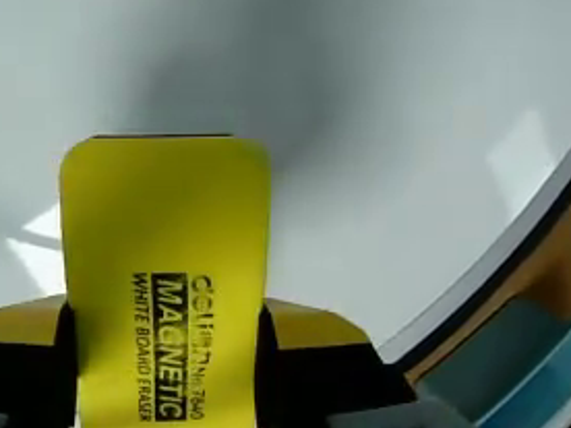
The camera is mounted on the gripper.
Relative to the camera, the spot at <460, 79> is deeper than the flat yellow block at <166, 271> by 11.1 centimeters.
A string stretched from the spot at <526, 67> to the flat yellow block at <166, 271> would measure 22.8 centimeters.
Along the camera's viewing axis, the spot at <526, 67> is 21.7 centimeters out.
